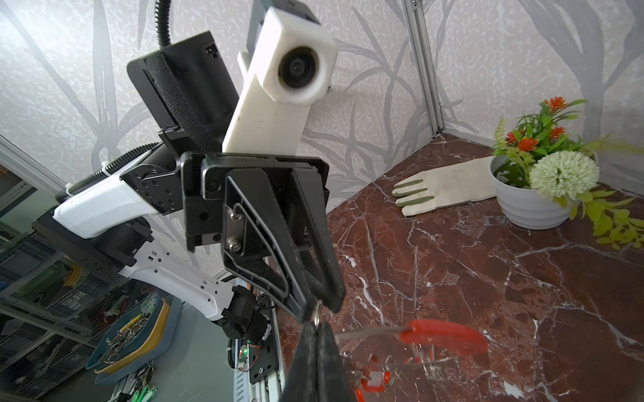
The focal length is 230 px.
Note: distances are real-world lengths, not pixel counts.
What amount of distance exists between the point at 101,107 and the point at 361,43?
26.98 inches

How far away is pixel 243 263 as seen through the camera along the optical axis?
0.459ft

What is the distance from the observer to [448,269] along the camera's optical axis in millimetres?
453

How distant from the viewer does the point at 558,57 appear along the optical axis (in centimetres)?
41.9

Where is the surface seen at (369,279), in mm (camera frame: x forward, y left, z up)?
(527, -130, -168)

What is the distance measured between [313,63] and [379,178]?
68.1 centimetres

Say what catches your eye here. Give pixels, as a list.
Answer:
- small split ring (317,315)

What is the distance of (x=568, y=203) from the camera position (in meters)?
0.315

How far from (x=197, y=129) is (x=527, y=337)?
50.2 centimetres

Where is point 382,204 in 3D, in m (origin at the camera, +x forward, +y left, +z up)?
(0.671, -0.203, -0.005)

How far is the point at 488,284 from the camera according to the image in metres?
0.404

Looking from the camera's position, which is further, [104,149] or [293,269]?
[104,149]

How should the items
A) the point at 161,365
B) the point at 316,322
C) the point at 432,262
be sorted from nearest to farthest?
the point at 316,322
the point at 432,262
the point at 161,365

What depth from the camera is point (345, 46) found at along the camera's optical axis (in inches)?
24.81

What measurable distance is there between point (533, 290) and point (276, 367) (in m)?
0.495

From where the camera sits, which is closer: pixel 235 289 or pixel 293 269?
pixel 293 269

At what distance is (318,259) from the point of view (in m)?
0.117

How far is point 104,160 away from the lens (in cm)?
59.3
